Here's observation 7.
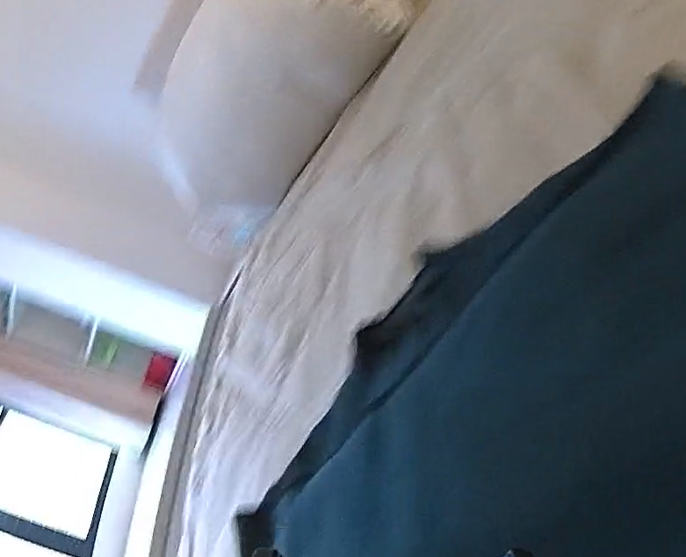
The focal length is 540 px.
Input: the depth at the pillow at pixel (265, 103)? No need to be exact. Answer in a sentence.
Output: The estimated depth of the pillow at pixel (265, 103) from the camera is 110 cm.
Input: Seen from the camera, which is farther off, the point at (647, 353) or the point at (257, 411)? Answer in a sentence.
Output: Of the point at (647, 353) and the point at (257, 411), the camera is farther from the point at (257, 411).
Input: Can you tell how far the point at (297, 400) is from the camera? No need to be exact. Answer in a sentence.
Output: Looking through the camera, the point at (297, 400) is about 54 cm away.
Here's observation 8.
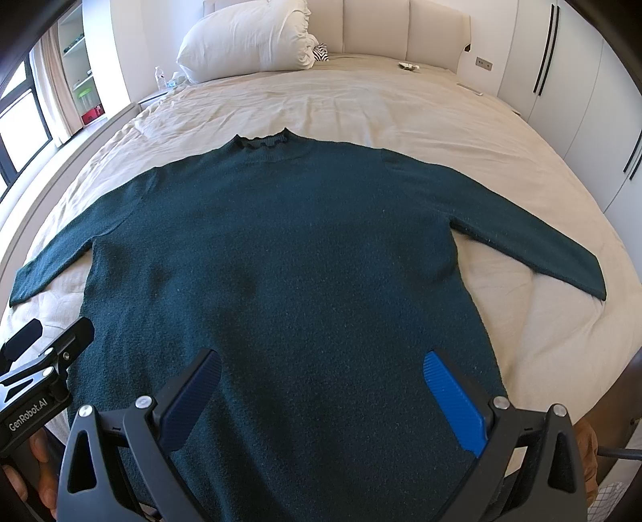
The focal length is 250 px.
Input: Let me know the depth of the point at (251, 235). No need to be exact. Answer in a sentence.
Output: The distance between the lens and the point at (251, 235) is 24 cm.
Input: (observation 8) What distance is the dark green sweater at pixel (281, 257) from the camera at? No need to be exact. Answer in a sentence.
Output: The camera sees the dark green sweater at pixel (281, 257) at a depth of 23 cm.
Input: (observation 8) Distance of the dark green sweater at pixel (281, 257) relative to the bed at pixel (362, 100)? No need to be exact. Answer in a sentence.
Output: As the crow flies, the bed at pixel (362, 100) to the dark green sweater at pixel (281, 257) is 55 cm.
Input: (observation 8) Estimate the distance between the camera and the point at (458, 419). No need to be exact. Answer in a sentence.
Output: The camera sees the point at (458, 419) at a depth of 7 cm.
